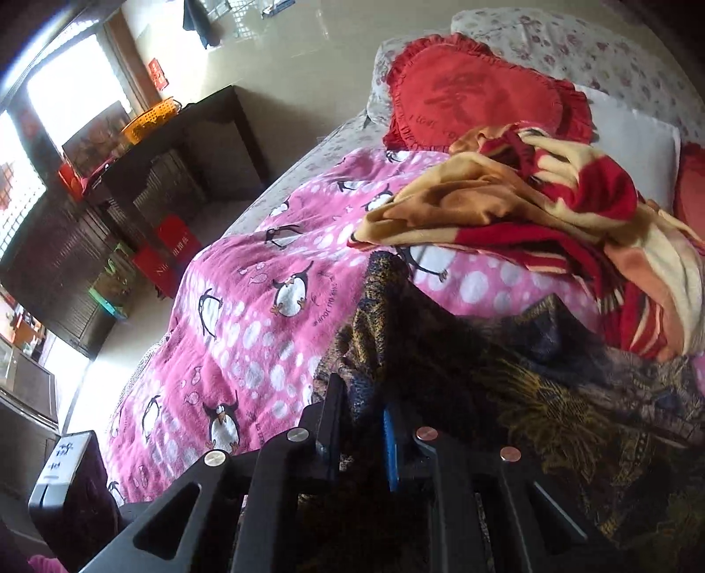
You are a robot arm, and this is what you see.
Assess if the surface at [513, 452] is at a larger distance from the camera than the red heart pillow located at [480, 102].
no

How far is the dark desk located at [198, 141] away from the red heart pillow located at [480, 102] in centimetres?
181.3

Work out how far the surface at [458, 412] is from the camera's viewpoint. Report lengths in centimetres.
12.5

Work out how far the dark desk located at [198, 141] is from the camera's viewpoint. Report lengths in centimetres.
134.7

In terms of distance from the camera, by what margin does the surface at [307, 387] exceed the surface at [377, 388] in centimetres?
8.7

